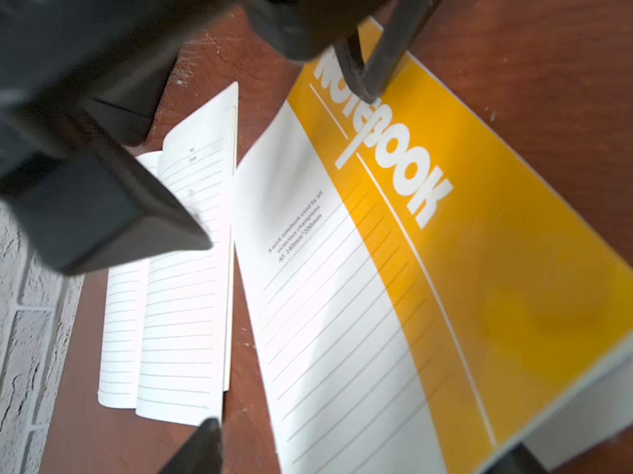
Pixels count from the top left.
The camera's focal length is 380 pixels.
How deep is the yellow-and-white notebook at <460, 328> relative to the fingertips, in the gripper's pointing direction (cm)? 3.6 cm
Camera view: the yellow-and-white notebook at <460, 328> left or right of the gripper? Right
